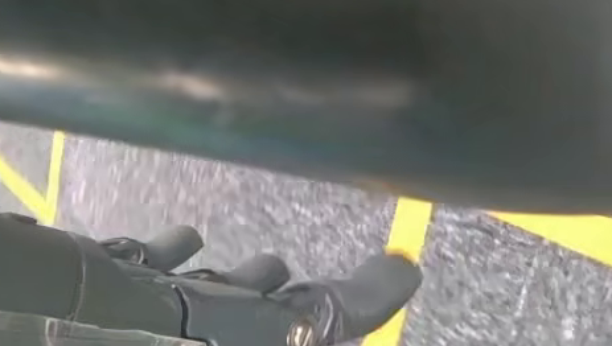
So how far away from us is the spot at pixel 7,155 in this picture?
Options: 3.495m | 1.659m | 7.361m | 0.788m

1.659m

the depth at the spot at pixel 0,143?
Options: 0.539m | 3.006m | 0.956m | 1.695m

1.695m

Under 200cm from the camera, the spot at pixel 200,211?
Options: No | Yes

Yes

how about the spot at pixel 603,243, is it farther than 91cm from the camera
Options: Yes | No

No

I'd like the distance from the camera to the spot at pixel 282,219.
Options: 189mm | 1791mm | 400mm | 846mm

846mm

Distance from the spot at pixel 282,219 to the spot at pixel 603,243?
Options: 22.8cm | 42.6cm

42.6cm

